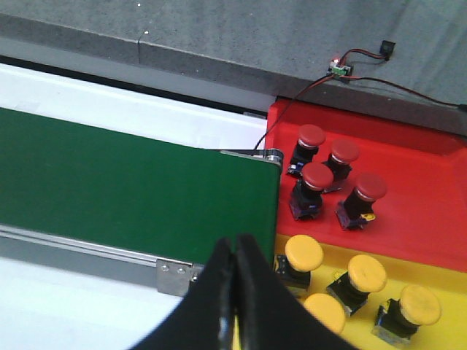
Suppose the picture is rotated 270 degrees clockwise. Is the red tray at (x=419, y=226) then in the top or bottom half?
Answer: top
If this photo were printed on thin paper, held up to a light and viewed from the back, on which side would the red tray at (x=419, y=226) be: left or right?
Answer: left
